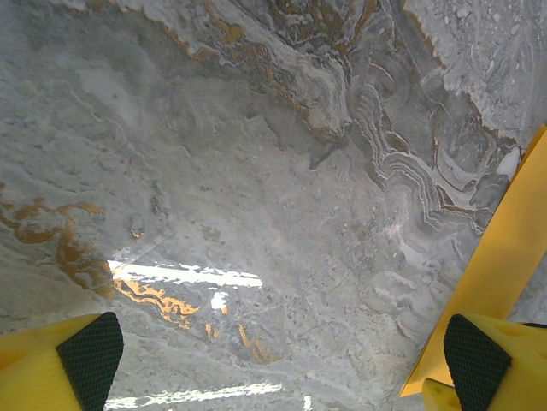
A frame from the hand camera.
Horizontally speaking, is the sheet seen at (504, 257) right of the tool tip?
Yes
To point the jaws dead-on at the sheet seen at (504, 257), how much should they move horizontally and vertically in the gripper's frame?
Right: 5.9in, then down: 2.2in
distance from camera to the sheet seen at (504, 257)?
8.8in
